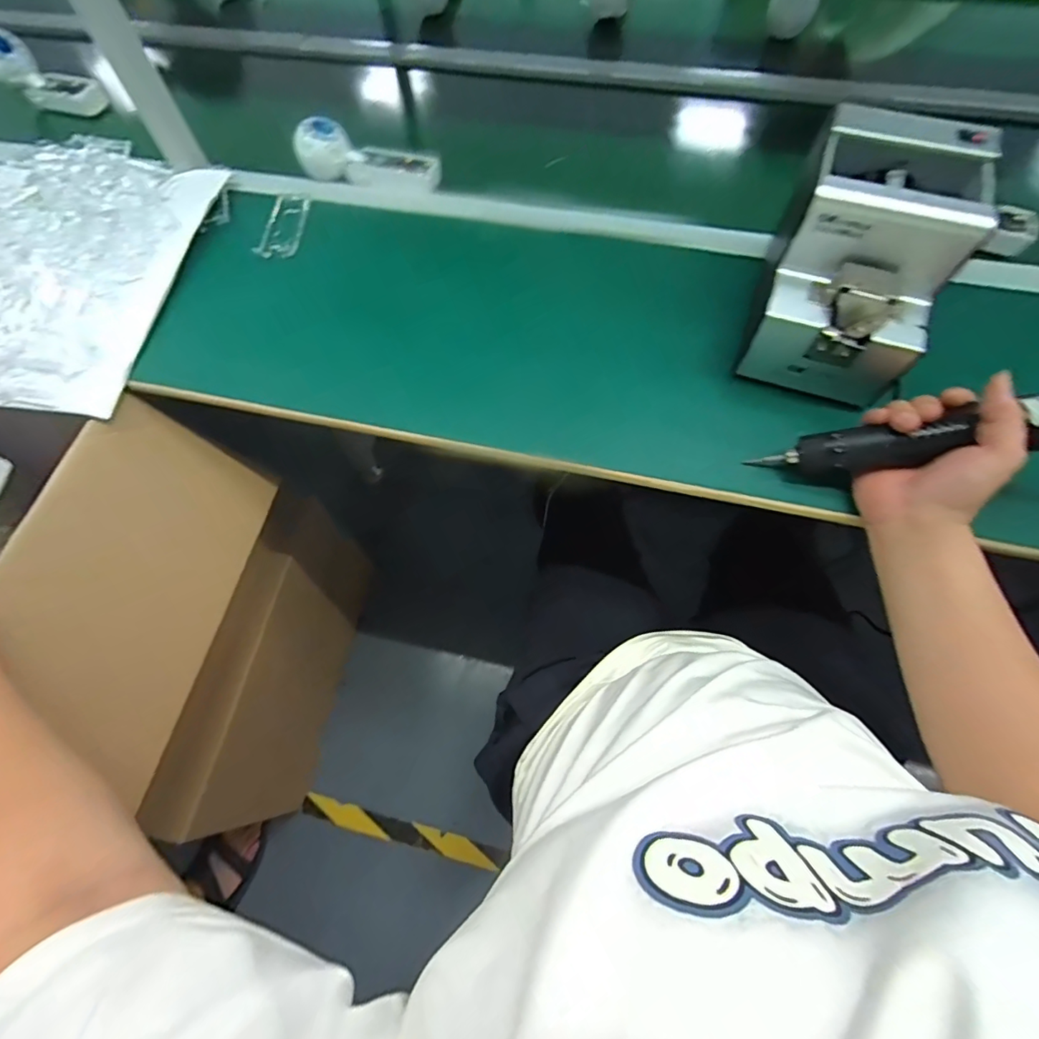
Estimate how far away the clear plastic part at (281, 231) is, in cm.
58.2
